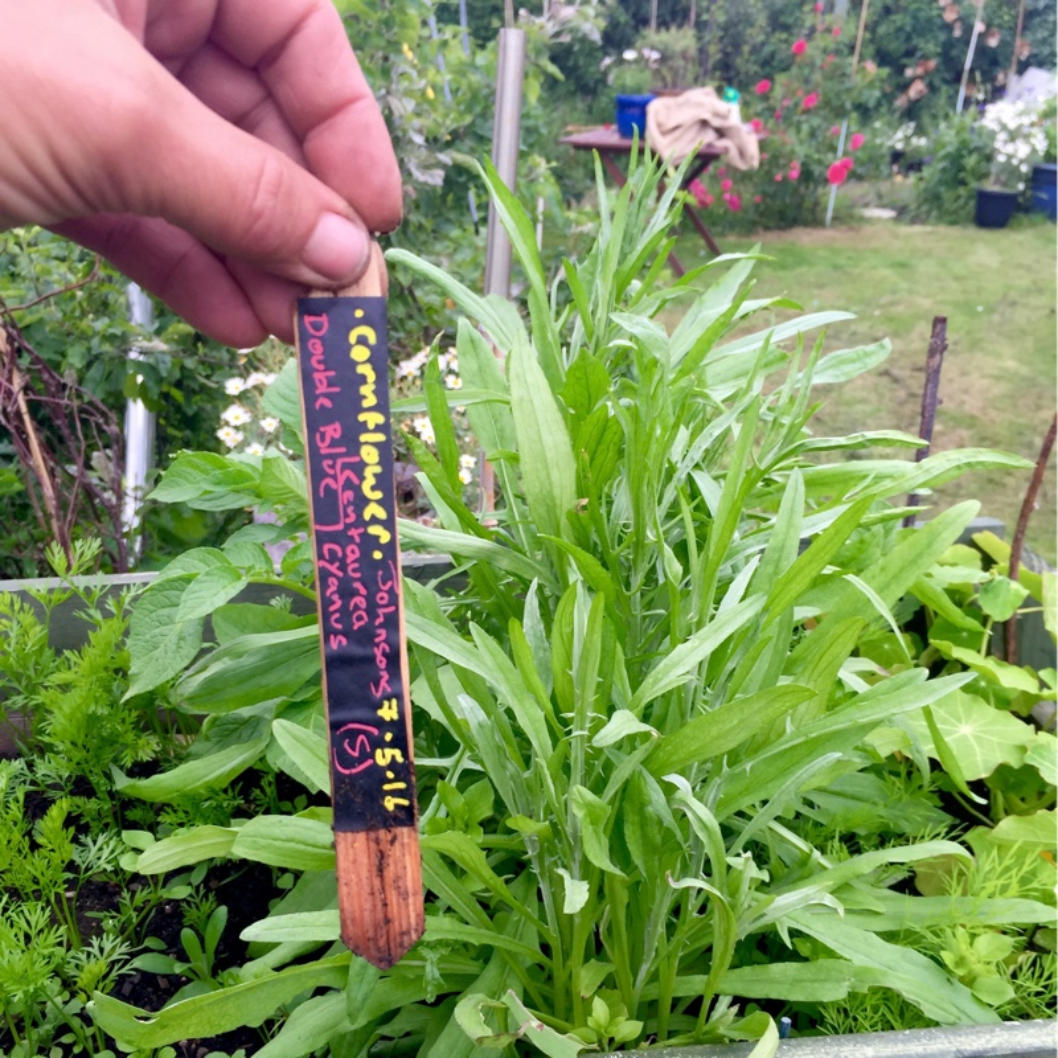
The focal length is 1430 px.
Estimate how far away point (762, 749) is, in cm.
55.9
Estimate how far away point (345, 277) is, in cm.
50.9
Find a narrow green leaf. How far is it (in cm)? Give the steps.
Pixel: (214, 1005)
Opposite edges: (106, 1032), (347, 971)
Size in pixels = √((347 − 106)² + (1032 − 971)²) = 249 px
Physical size ≈ 9.5 cm
Distance from the camera = focal length × physical size ÷ size in pixels = 1430 × 9.5 ÷ 249 = 54.6 cm
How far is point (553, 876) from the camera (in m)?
0.576
